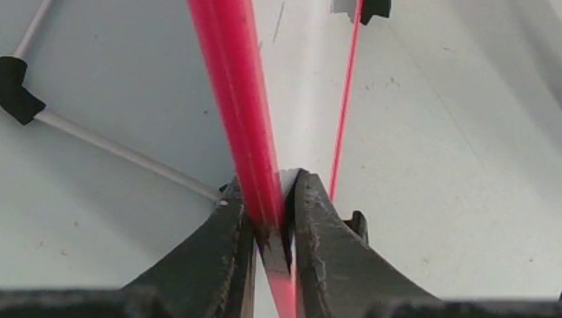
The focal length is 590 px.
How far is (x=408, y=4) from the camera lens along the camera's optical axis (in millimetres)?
388

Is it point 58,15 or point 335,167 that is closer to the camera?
point 58,15

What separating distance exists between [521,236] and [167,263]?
35.0cm

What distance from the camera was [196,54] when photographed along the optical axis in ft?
0.886

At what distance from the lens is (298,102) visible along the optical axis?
30.2 cm

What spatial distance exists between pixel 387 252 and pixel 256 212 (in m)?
0.211

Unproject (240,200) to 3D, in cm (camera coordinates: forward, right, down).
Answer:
(11.9, -0.8, 0.8)

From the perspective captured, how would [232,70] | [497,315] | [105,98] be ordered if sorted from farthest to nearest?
[105,98] → [232,70] → [497,315]

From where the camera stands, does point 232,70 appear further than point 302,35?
No

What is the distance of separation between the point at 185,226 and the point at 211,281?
165 millimetres

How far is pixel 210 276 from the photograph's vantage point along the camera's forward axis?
84mm

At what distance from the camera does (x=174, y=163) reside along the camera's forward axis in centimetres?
24.8

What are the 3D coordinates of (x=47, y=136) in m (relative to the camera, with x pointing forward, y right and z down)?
(0.220, -0.086, -0.008)

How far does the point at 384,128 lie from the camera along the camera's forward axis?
33.8cm

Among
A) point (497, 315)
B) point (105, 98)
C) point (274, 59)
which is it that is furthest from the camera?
point (274, 59)

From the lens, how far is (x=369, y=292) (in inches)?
3.07

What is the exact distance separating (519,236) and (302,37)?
0.199m

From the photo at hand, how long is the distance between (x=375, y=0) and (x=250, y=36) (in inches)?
11.57

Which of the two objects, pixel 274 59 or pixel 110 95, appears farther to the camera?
pixel 274 59

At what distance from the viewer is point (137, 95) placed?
9.68 inches

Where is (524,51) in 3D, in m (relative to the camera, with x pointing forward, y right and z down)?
(0.469, 0.195, -0.087)

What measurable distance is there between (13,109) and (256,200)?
139 millimetres

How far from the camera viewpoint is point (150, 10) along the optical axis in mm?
262
